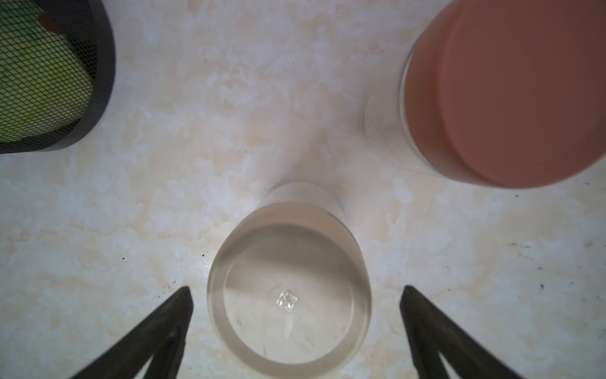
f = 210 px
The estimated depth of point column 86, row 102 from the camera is 8.0 in.
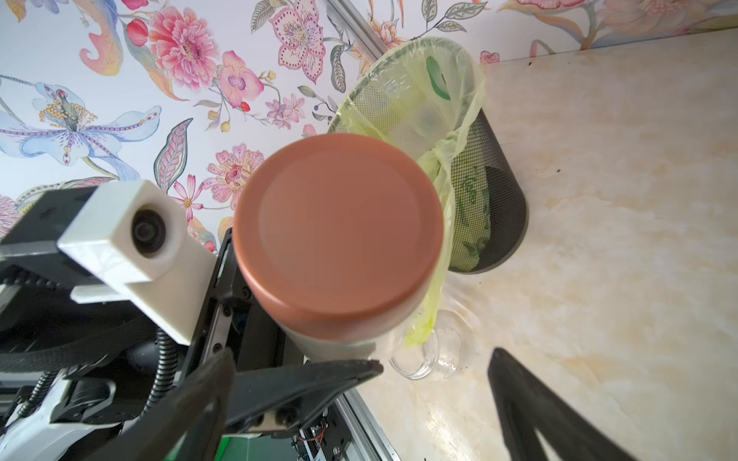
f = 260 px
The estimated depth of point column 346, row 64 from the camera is 27.3 in.
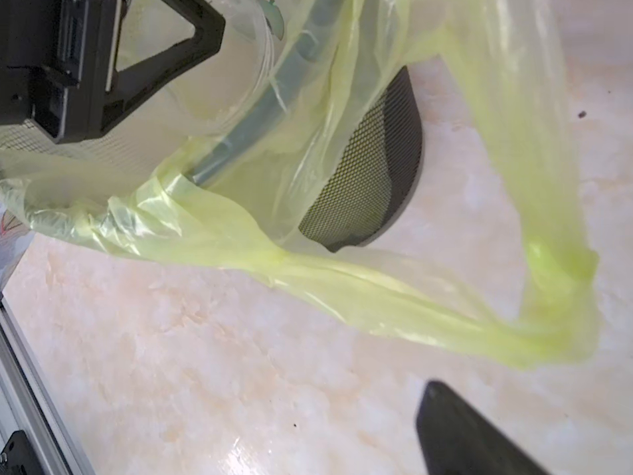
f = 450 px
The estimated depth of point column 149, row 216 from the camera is 5.9 in.
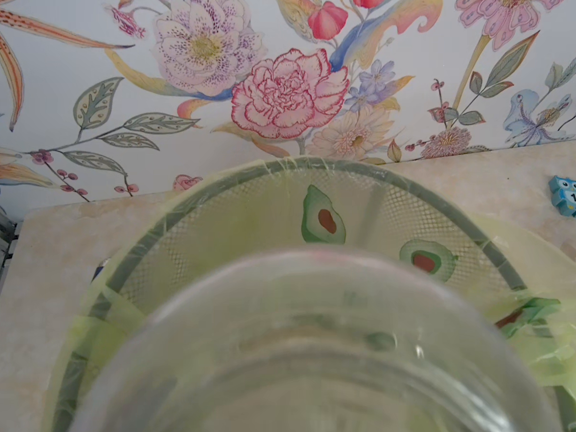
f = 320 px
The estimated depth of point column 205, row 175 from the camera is 20.4 in.
